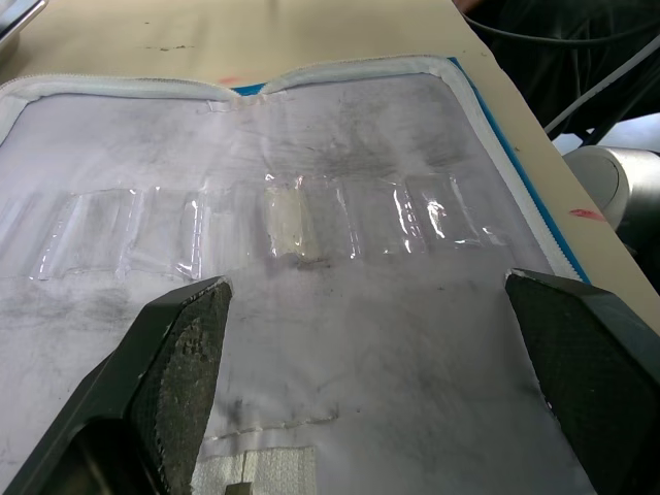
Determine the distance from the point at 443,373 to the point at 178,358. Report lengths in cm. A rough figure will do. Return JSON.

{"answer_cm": 6}

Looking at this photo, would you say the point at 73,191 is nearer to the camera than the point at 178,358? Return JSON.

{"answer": false}

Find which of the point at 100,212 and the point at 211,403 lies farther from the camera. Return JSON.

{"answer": "point at 100,212"}

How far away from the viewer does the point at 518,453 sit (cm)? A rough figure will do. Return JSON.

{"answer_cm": 8}

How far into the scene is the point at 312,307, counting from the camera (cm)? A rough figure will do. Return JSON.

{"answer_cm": 10}

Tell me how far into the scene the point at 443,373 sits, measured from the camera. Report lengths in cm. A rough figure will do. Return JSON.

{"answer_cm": 9}

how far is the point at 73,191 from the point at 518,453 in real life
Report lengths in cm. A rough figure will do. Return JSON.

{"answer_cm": 14}

